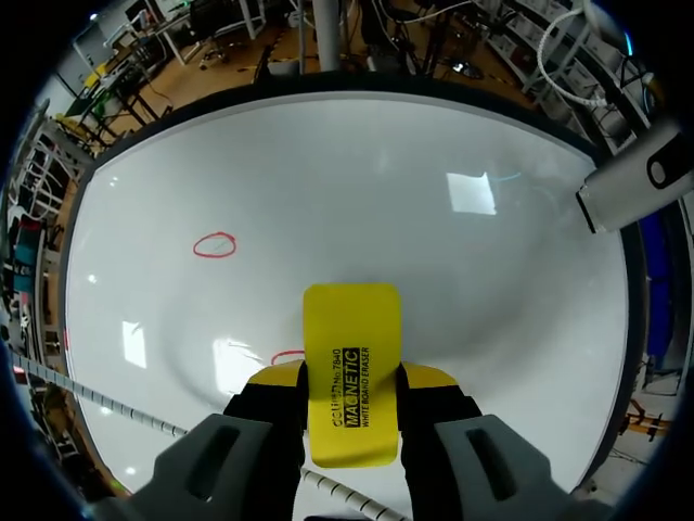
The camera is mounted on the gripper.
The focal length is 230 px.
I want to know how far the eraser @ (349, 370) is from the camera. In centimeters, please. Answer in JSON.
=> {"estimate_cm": 9.2}
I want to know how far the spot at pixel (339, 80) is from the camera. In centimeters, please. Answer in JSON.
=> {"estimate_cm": 18.3}
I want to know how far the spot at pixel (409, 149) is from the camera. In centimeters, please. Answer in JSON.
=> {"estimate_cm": 16.1}
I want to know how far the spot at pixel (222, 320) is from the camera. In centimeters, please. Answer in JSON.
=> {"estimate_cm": 13.8}
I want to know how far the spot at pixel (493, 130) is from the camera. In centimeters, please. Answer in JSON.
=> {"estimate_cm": 16.9}
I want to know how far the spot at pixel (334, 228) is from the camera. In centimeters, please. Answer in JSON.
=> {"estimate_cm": 14.9}
